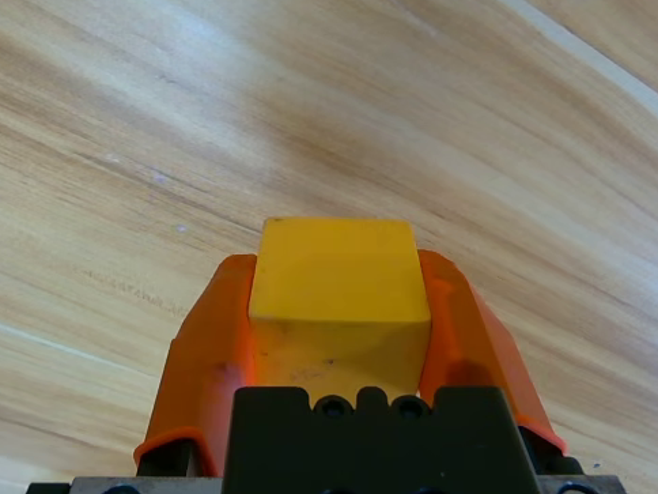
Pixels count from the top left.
Input: Please compare pixel (574, 344) and pixel (379, 305) and say which is nearer to the camera.
Output: Pixel (379, 305).
Input: From this vantage point, how far off is pixel (627, 368)? Use centimeters.
Output: 28.0 centimeters.
Input: What depth does the camera see pixel (488, 72) at? Use centimeters.
Output: 19.2 centimeters.
Input: What's the range from the camera to pixel (142, 244)? Use centimeters.
Output: 21.8 centimeters.
Input: Find the depth of pixel (298, 128). Use centimeters.
Output: 19.7 centimeters.
Input: What's the depth to pixel (109, 297)? Use centimeters.
Output: 23.0 centimeters.
Input: what's the real distance pixel (142, 244) to pixel (488, 72)
Use centimeters.
Output: 15.0 centimeters.
